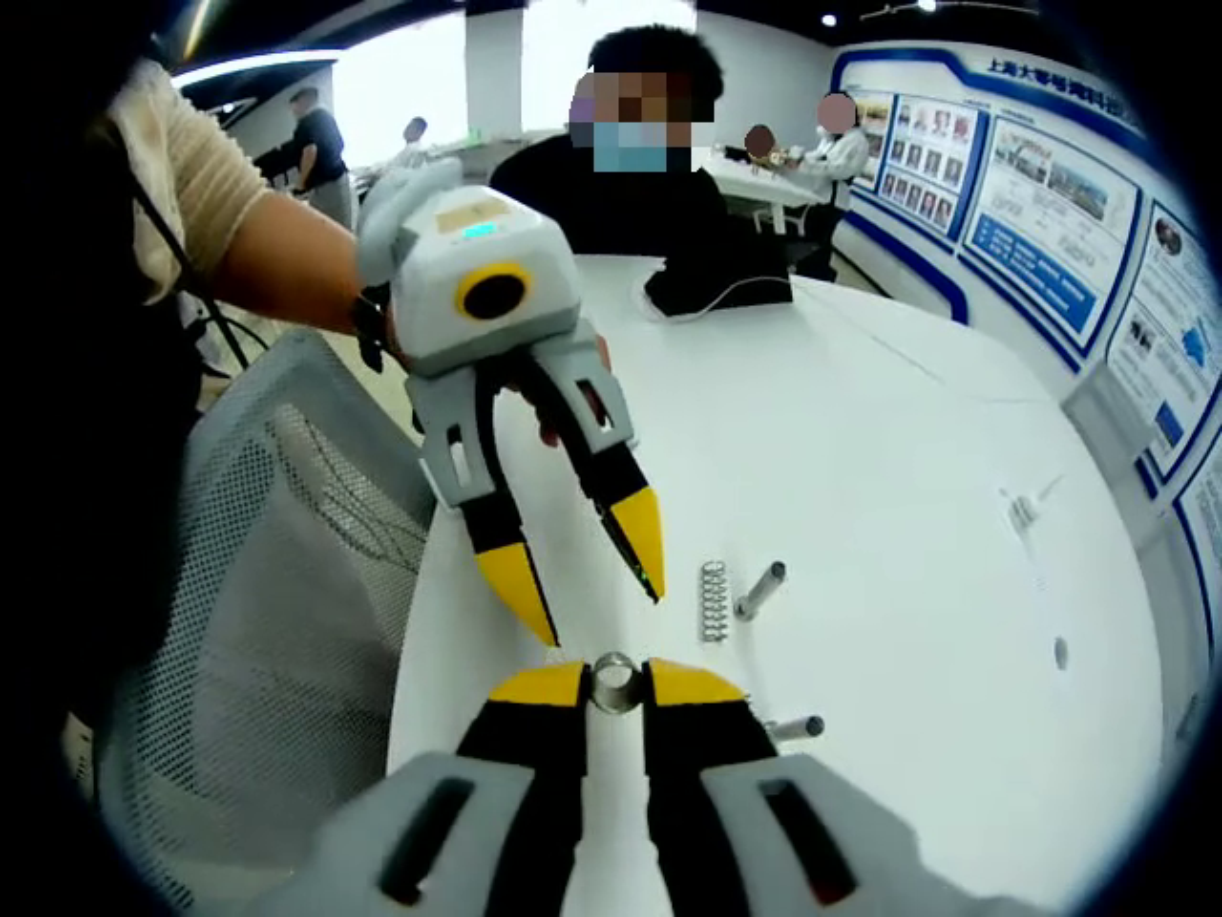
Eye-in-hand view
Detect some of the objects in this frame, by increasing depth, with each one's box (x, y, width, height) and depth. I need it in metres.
- metal spring: [699, 560, 32, 82]; 0.241 m
- black bag: [645, 220, 147, 95]; 0.465 m

